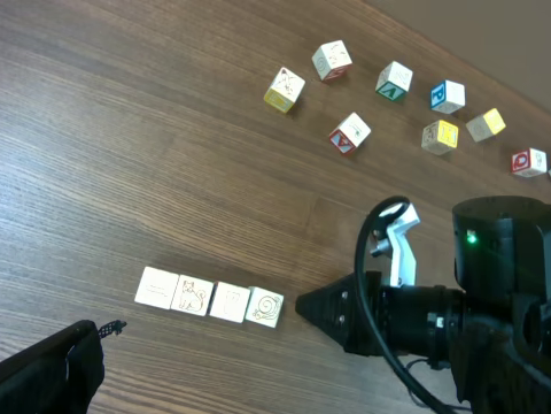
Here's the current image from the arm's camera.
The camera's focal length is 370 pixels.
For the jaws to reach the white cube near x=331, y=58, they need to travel 5.2 cm to the right, 3.9 cm up and 37.8 cm forward.
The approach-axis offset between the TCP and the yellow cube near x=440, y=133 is 37.5 cm.
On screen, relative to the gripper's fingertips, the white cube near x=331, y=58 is higher.
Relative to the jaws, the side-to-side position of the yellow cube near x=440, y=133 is 18.9 cm to the right.
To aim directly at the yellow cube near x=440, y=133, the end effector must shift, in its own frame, down.
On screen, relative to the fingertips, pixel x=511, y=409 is lower.
